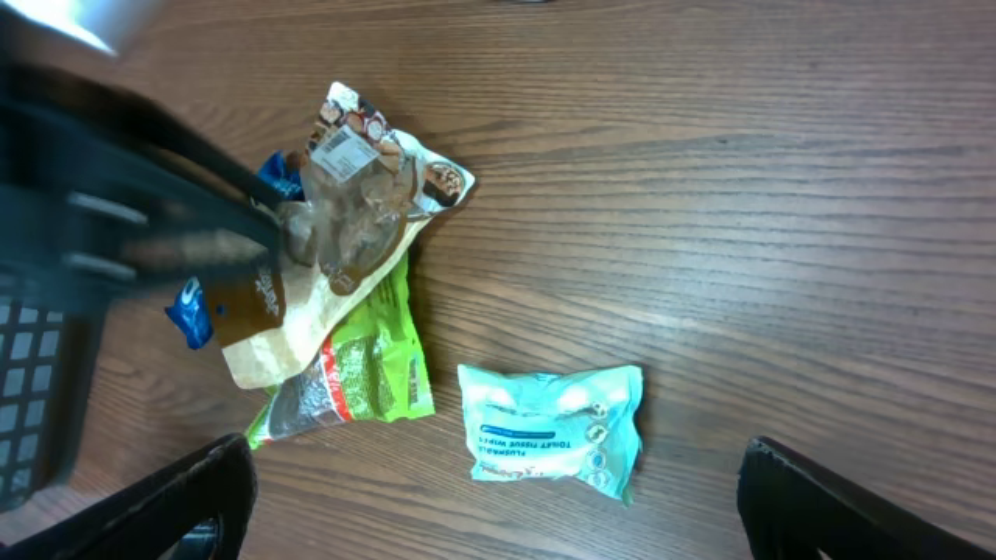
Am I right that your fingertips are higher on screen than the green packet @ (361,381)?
no
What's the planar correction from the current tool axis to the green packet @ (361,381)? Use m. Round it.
left 0.10 m, down 0.15 m
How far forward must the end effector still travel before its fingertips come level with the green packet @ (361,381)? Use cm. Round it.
around 23 cm
